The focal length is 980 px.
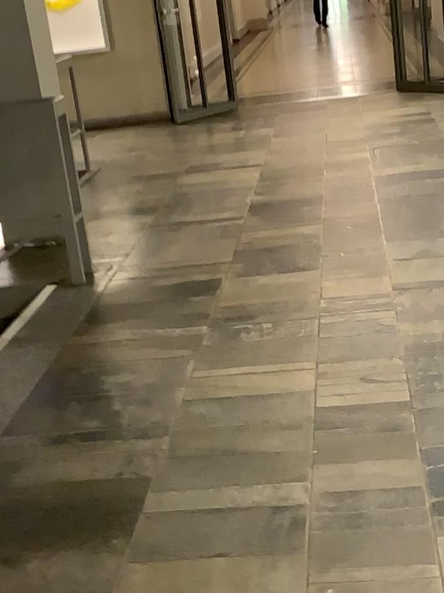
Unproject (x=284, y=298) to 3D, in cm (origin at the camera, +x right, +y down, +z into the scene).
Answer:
(27, 1, 419)

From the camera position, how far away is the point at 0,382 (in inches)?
148

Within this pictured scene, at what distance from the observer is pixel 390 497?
260 centimetres

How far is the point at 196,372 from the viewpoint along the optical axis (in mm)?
3586

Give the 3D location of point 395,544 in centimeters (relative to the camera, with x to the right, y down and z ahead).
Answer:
(42, 60, 240)

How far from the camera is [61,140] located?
468 centimetres

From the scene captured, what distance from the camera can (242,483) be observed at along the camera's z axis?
9.14 ft

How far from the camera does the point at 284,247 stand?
484cm

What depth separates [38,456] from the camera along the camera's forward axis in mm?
3122

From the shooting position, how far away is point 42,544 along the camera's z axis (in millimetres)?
2621

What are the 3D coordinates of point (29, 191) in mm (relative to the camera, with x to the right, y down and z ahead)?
(-937, -510, 4761)

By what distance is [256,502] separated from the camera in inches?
106
